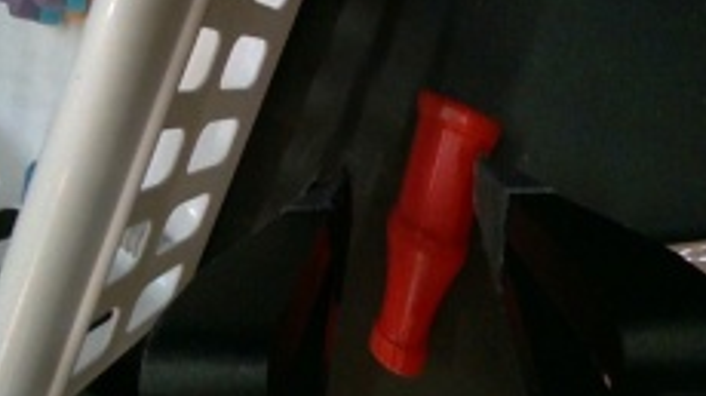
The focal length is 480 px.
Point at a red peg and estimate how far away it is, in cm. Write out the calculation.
Position in the image: (428, 228)
Edge pixels: (387, 226), (467, 248)
Size in the image = √((467 − 387)² + (248 − 226)²) = 83 px
Actual size ≈ 2.7 cm
Depth = focal length × actual size ÷ size in the image = 480 × 2.7 ÷ 83 = 15.6 cm
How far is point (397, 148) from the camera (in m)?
0.188
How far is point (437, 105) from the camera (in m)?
0.154
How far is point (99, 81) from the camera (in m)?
0.104
